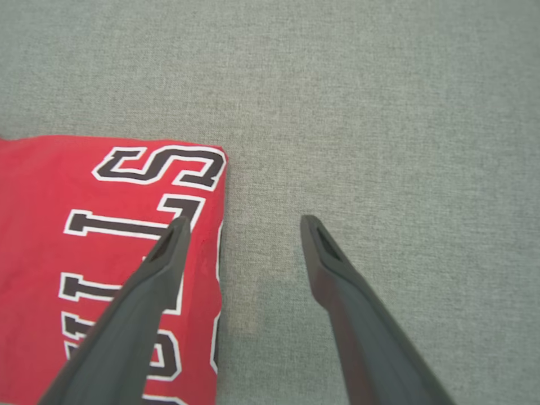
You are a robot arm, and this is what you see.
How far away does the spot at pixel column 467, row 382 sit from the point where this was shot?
16.3cm
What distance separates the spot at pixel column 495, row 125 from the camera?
18.5cm
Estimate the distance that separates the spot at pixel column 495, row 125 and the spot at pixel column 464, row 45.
6.0cm
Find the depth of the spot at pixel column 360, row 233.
16.8cm
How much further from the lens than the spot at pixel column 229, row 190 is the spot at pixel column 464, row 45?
2.9cm
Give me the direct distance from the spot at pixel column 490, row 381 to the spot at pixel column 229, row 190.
18.1cm
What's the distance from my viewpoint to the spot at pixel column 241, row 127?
17.6cm
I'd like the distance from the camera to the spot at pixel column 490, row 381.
16.3cm
